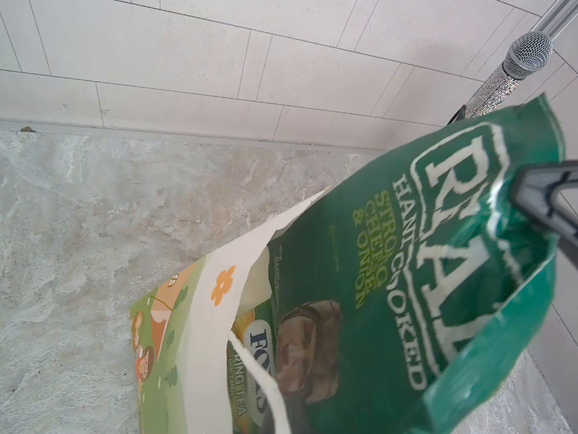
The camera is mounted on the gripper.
Question: Given pixel (215, 38) and pixel (63, 289), return the one farther from the camera. Tell me briefly.
Answer: For pixel (215, 38) versus pixel (63, 289), the deeper object is pixel (215, 38).

Question: Which is closer: pixel (427, 140), pixel (542, 35)? Tell me briefly.
Answer: Looking at pixel (427, 140) and pixel (542, 35), the camera sits closer to pixel (427, 140).

Question: Range to pixel (570, 340), in centimetres? Tell me briefly.
Answer: Pixel (570, 340) has a depth from the camera of 60.2 cm.

Question: Estimate the camera's range to pixel (40, 136). (Unit: centimetres) Tell me briefly.
Answer: From the lens, pixel (40, 136) is about 50.1 cm away.

Question: What depth would a depth sensor at the camera report for pixel (450, 71), in centimetres? Tell me briefly.
Answer: Measured from the camera, pixel (450, 71) is 68.9 cm away.

Question: Next, the distance between pixel (63, 289) and pixel (215, 38). (Unit: centimetres) Tell me briefly.
Answer: The 3D distance between pixel (63, 289) and pixel (215, 38) comes to 41.1 cm.

